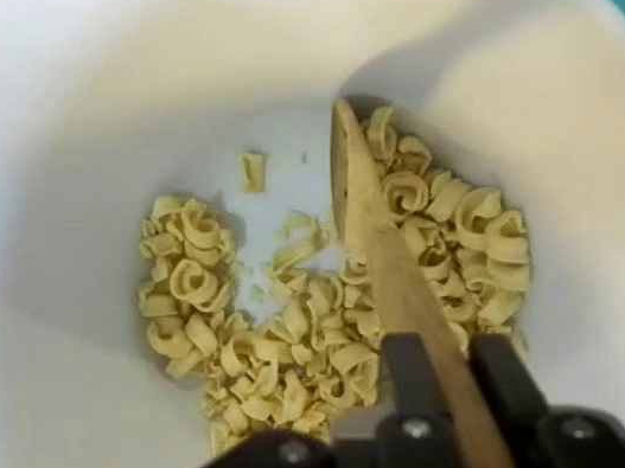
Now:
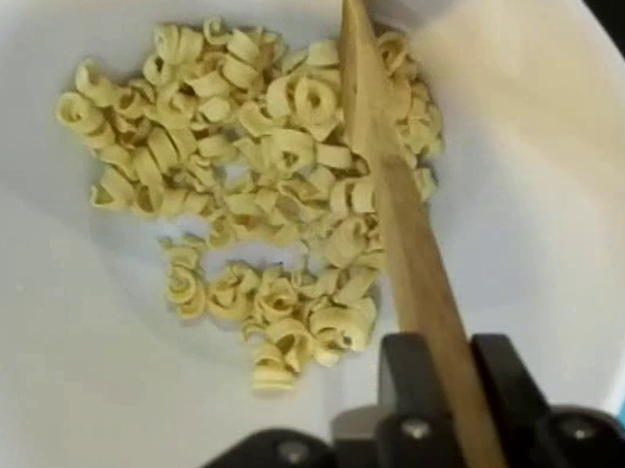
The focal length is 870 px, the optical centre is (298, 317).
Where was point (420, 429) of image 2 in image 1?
on the gripper
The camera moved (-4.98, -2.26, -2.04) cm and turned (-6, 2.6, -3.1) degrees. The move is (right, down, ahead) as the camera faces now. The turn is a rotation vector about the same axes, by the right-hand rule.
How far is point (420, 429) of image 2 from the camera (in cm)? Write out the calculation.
In image 1: it moves with the camera, so can't triangulate
Estimated depth ≈ 12.8 cm
